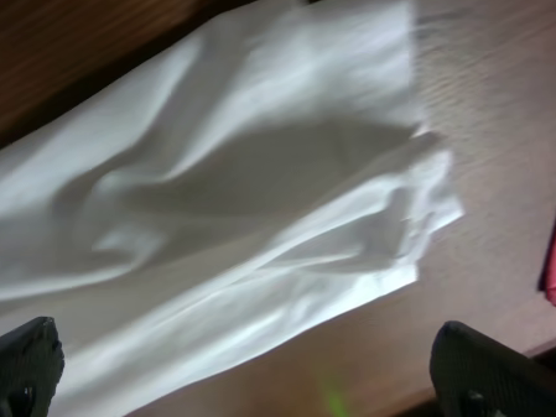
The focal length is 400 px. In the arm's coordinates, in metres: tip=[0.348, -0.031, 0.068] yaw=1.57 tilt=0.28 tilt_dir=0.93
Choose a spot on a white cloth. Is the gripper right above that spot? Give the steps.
White cloth: at (223, 204)
Going straight down, the gripper lands at: (205, 180)
Error right in the picture ~ 0.006 m
Error up in the picture ~ -0.009 m
Picture right, in the arm's axes = (cos(yaw), sin(yaw)) = (cos(1.57), sin(1.57)) = (0.001, 1.000)
Picture up, in the arm's axes = (-sin(yaw), cos(yaw)) = (-1.000, 0.001)
Move = error right * picture right + error up * picture up = 0.006 * (0.001, 1.000) + (-0.009) * (-1.000, 0.001) = (0.009, 0.006) m
Goal = tip + move = (0.348, -0.031) + (0.009, 0.006) = (0.357, -0.025) m
Length of the move = sqrt(0.009**2 + 0.006**2) = 0.011 m
Lined up (within 0.02 m)? 0.011 < 0.02, so yes
